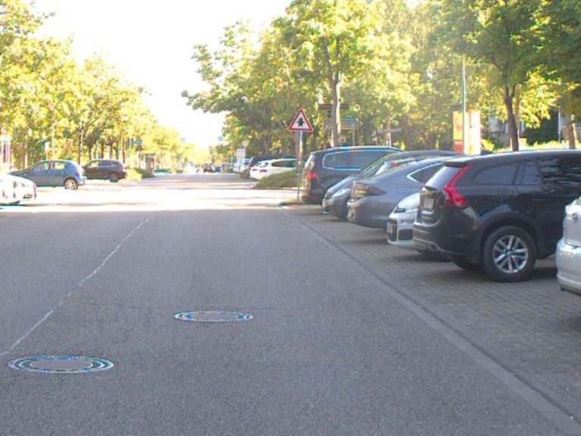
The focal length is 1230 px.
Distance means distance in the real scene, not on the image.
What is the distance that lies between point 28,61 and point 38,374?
55103mm

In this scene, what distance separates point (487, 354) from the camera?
9.95 m

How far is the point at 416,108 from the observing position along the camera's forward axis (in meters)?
69.1

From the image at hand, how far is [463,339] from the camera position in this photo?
35.2 ft

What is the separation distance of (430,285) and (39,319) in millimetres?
5264

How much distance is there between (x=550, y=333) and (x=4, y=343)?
15.3 feet

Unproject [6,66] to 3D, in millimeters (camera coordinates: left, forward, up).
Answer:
(14281, 60770, 7256)

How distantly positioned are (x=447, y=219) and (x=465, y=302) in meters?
2.09

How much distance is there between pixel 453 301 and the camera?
13360mm

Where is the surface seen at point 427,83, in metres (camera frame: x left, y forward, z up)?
(-7.19, 64.84, 6.75)

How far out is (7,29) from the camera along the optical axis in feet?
192

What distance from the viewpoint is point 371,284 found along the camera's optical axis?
15378 millimetres

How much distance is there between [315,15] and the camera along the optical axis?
41.5 m

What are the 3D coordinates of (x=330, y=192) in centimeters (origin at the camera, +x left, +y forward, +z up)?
(-100, 3051, 61)

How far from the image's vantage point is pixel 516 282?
49.2ft

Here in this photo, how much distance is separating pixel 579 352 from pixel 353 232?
15.5 meters

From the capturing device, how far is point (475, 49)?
119ft
